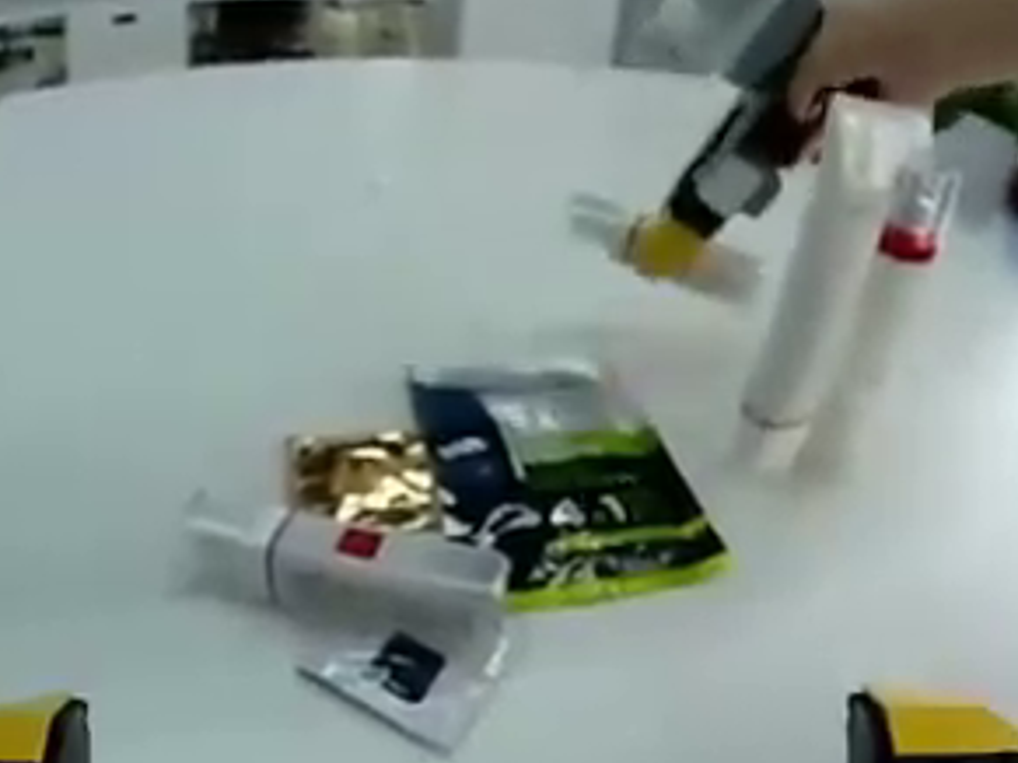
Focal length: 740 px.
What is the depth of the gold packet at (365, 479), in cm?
32.7
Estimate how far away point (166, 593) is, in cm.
26.4
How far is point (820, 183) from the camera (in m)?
0.261
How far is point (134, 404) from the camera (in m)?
0.355
